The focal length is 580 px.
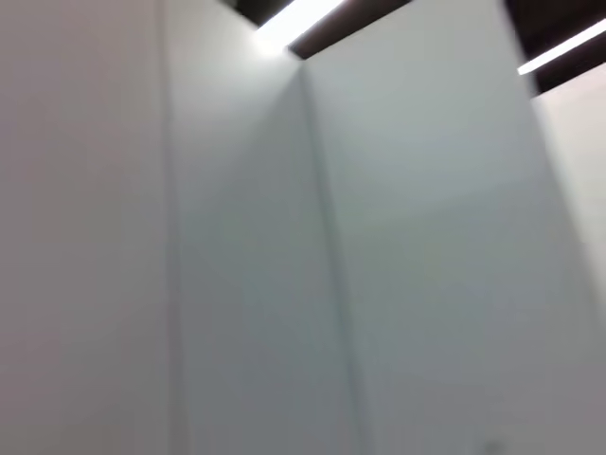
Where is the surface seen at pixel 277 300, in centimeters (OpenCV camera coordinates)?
(-3.1, 11.3, 93.7)

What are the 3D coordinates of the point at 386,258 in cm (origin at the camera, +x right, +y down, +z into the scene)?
(15.8, 4.9, 101.2)

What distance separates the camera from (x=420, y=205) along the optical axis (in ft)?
3.328

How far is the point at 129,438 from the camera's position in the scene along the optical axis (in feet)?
2.078

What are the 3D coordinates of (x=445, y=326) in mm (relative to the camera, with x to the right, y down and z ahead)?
(240, 155, 934)

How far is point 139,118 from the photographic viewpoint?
791mm

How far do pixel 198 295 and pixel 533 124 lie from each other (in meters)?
0.622

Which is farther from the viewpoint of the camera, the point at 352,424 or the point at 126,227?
the point at 352,424

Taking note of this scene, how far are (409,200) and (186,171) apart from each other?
409 mm

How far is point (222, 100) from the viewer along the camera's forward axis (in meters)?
0.965

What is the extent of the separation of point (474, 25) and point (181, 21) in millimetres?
535

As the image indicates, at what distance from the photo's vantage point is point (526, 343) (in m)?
0.876

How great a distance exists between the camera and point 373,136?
109.6 cm

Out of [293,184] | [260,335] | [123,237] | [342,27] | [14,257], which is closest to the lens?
[14,257]

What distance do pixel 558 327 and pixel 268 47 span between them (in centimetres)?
72.6

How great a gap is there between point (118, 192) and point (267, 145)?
0.361m

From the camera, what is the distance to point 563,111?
2118mm

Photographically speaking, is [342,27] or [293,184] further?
[342,27]

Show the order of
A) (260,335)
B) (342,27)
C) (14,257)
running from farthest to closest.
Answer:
(342,27)
(260,335)
(14,257)

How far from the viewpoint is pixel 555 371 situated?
2.787 ft

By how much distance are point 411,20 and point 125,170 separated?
680mm

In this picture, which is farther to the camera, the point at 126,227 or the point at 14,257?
the point at 126,227

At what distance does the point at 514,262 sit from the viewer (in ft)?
3.015
